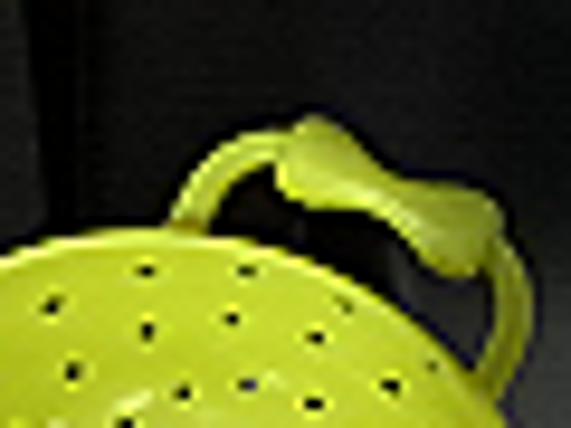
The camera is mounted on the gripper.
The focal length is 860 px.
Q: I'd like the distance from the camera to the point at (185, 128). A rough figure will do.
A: 0.56 m or so.
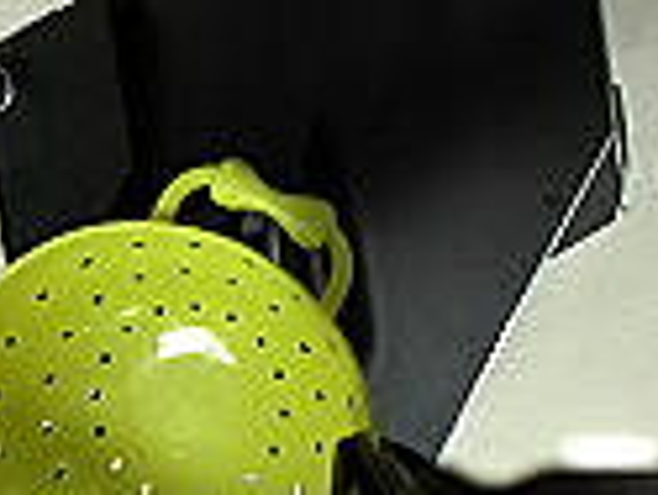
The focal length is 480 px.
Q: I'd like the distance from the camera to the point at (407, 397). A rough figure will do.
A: 0.39 m or so.
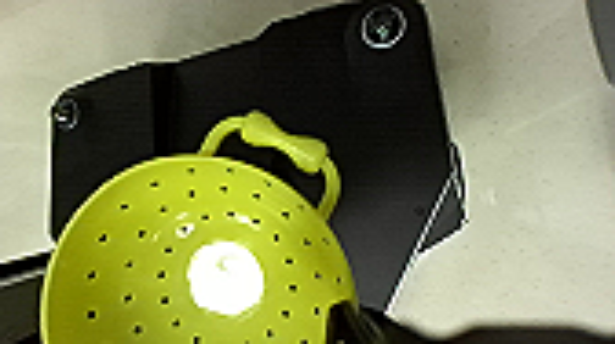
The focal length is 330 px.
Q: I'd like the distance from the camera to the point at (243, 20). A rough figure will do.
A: 0.79 m or so.
